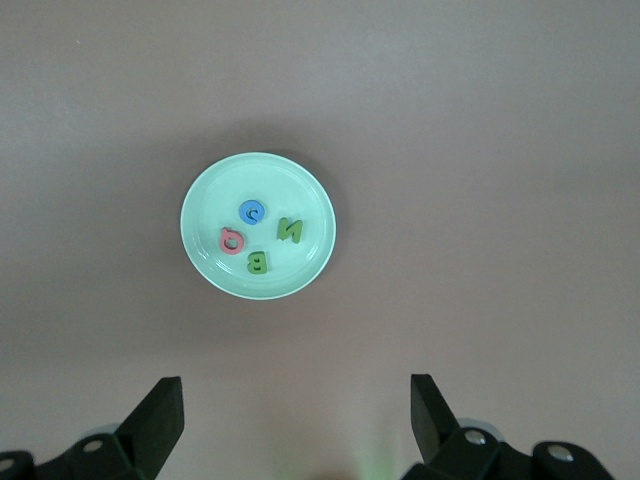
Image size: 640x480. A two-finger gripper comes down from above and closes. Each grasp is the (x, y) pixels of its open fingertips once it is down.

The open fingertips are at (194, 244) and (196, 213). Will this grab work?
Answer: No

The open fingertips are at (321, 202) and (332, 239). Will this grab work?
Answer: No

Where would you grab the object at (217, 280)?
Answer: [[179, 228], [212, 229]]

